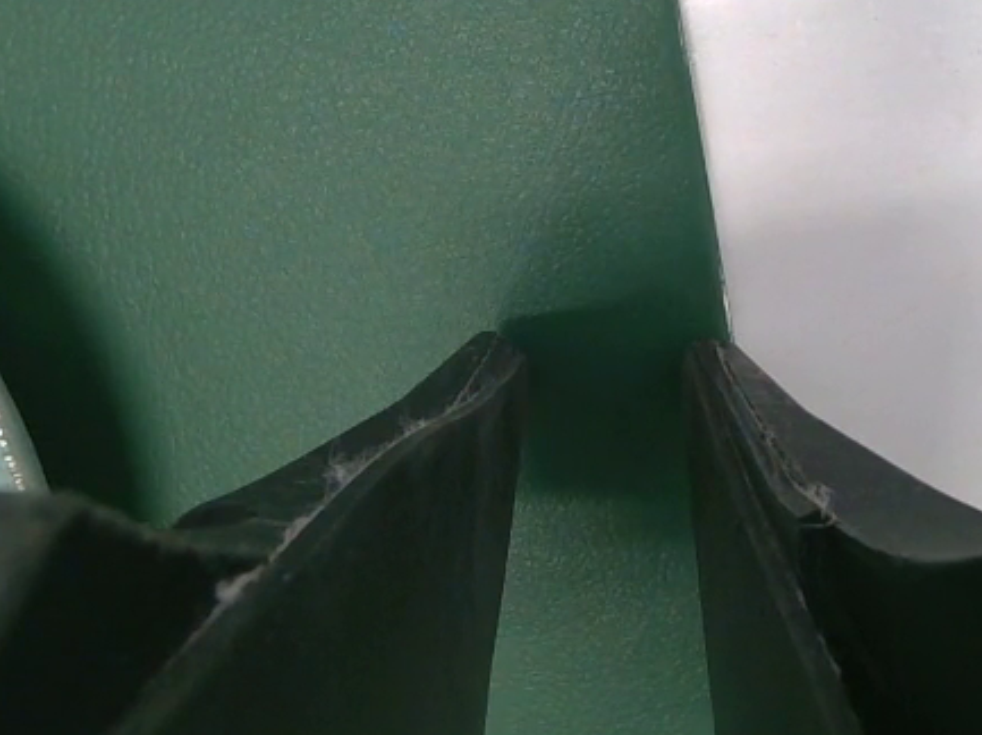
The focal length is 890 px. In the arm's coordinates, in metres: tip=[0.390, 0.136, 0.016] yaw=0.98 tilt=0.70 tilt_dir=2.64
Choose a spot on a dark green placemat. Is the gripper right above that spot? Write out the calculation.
Dark green placemat: pixel (293, 85)
Where the gripper would land: (604, 355)
Offset right in the picture ~ -0.053 m
Offset up in the picture ~ 0.045 m
Picture right, in the arm's axes = (cos(yaw), sin(yaw)) = (cos(0.98), sin(0.98)) = (0.557, 0.830)
Picture up, in the arm's axes = (-sin(yaw), cos(yaw)) = (-0.830, 0.557)
Move = offset right * picture right + offset up * picture up = -0.053 * (0.557, 0.830) + 0.045 * (-0.830, 0.557) = (-0.067, -0.019) m
New position = tip + move = (0.390, 0.136) + (-0.067, -0.019) = (0.323, 0.117) m
Length of the move = sqrt((-0.067)**2 + (-0.019)**2) = 0.070 m
Lined up (within 0.02 m)? 0.070 >= 0.02, so no
